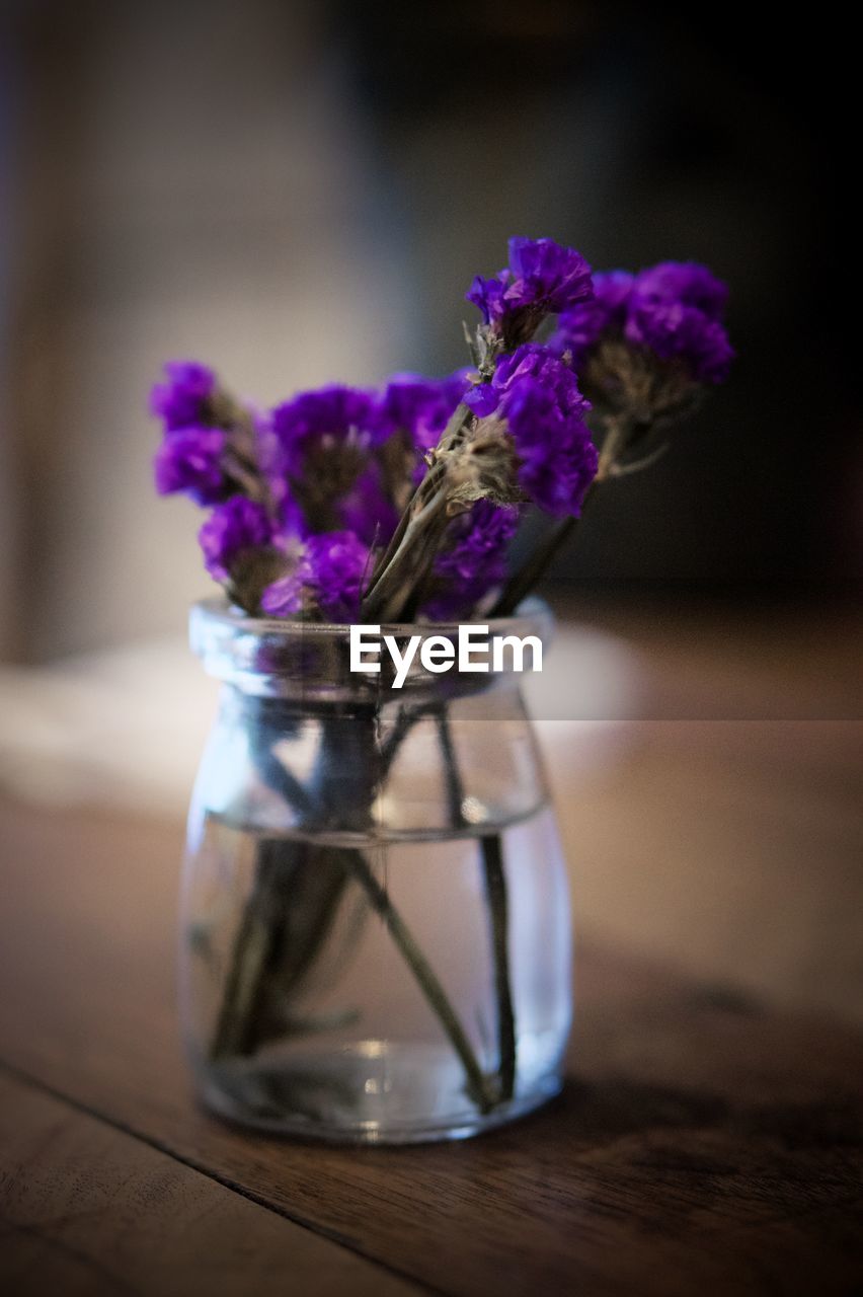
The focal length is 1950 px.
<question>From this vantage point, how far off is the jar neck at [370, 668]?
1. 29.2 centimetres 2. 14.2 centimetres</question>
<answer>1</answer>
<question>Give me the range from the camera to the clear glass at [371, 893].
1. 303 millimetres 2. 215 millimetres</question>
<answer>1</answer>
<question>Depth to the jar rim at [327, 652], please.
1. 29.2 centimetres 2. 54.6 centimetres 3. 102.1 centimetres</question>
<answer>1</answer>
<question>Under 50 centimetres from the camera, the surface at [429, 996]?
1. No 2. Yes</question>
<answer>2</answer>
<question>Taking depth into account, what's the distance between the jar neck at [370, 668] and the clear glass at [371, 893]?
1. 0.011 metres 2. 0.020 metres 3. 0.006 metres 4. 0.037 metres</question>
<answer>4</answer>
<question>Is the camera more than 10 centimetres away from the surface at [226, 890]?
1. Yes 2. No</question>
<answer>1</answer>
